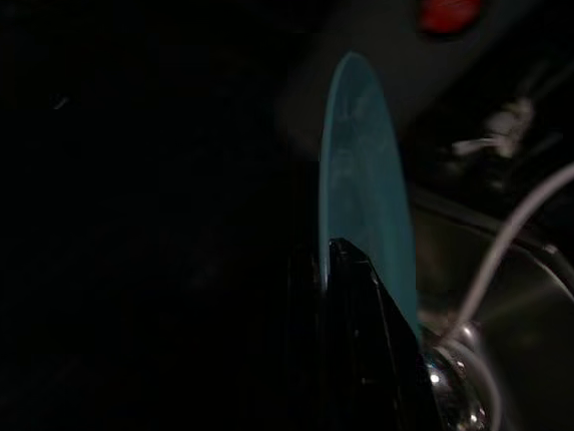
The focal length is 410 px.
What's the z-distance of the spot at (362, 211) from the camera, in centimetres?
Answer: 21.5 centimeters
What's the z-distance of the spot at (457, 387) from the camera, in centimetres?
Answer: 50.3 centimeters
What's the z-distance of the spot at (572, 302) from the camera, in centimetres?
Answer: 58.8 centimeters
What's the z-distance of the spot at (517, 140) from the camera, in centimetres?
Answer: 46.5 centimeters
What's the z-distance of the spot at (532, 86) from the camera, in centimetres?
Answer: 46.7 centimeters
